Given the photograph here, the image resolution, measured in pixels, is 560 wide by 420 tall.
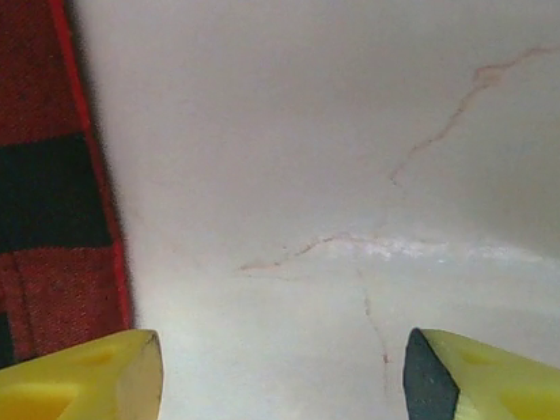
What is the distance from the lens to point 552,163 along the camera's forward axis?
0.310 feet

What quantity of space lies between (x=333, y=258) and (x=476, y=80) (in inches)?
2.14

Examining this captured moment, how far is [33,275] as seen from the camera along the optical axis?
16.9cm

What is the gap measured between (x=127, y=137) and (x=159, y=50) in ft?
0.098

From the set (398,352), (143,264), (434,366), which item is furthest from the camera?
(143,264)

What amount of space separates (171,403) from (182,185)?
93 mm

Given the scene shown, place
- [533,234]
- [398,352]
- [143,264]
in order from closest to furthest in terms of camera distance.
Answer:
1. [533,234]
2. [398,352]
3. [143,264]

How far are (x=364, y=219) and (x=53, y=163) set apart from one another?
0.295 ft

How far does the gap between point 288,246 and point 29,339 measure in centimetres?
10.3

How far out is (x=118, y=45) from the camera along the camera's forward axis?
132 mm

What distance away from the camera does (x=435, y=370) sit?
3.19 inches

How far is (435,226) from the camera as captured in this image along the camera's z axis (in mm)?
112

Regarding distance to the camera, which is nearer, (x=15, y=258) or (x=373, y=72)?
(x=373, y=72)

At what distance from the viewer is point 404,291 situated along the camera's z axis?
4.86 inches

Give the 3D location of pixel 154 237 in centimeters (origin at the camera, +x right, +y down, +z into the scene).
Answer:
(-3.7, 0.8, 15.9)

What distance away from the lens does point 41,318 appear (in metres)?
0.176

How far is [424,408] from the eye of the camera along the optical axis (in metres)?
0.087

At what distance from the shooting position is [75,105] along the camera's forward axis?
143 millimetres

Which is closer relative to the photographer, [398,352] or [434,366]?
[434,366]

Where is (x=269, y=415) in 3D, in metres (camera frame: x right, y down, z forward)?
(-0.003, 0.063, 0.170)

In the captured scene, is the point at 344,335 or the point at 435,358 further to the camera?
the point at 344,335

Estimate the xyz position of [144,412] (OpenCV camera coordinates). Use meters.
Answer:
(-0.022, 0.032, 0.088)

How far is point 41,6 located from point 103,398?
0.105m
